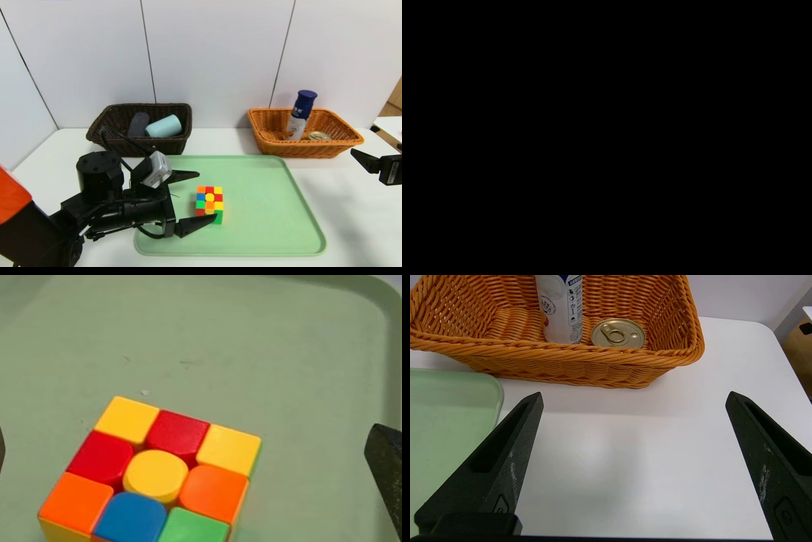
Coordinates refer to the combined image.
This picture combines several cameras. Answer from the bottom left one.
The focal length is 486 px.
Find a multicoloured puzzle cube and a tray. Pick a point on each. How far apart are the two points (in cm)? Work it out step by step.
Multicoloured puzzle cube: at (150, 515), depth ≈ 14.4 cm
Tray: at (41, 335), depth ≈ 28.7 cm
Offset across the image ≈ 10.7 cm
Depth offset = 28.7 − 14.4 = 14.3 cm
Distance = √(offset across the image² + depth offset²) = √(10.7² + 14.3²) = 17.9 cm
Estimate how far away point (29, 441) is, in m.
0.24
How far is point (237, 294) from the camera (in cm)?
30.7
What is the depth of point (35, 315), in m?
0.30
